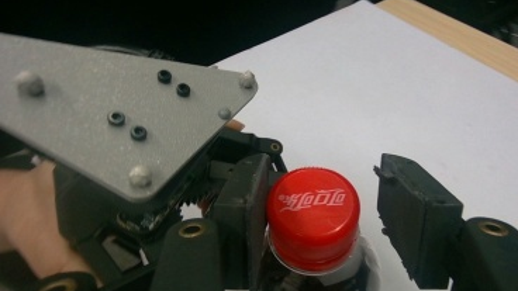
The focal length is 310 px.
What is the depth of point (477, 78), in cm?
40.5
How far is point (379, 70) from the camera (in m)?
0.431
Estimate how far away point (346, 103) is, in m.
0.396
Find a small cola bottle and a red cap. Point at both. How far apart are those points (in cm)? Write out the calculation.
Small cola bottle: at (317, 284), depth ~ 9.8 cm
Red cap: at (314, 205), depth ~ 9.0 cm
Gap in the image plane ~ 2.7 cm
Depth gap = 9.8 - 9.0 = 0.8 cm
Straight-line distance = sqrt(gap in the image plane**2 + depth gap**2) = sqrt(2.7**2 + 0.8**2) = 2.8 cm
